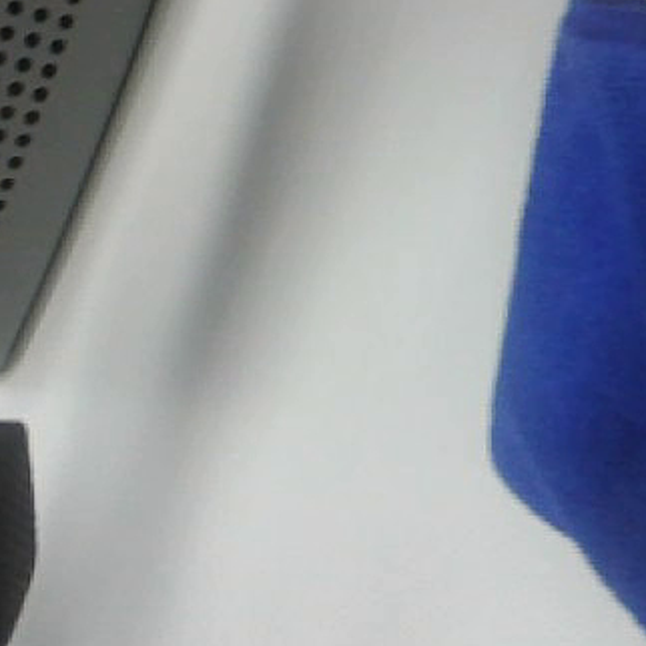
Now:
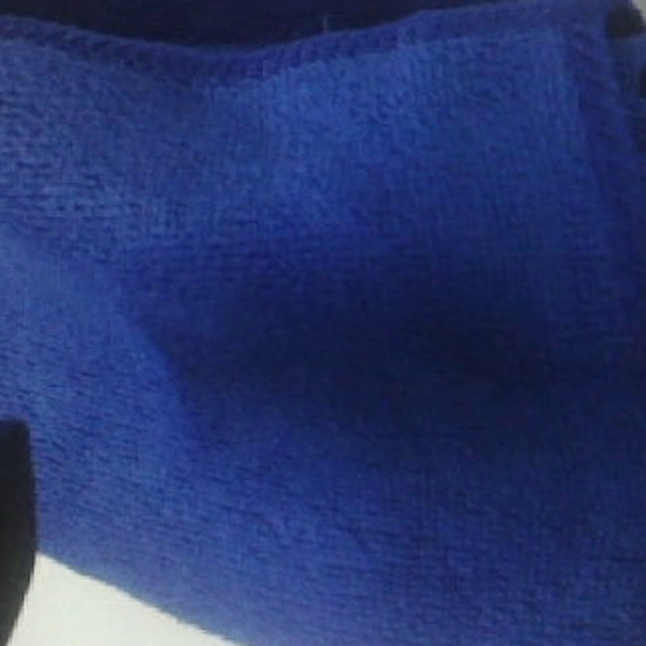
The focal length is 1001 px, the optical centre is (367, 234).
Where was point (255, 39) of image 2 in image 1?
out of view
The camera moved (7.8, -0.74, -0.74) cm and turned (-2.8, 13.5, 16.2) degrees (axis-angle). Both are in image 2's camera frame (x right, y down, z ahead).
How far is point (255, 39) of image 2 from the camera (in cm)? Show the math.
Same point in image 1: out of view, so can't triangulate
Depth ≈ 15.8 cm
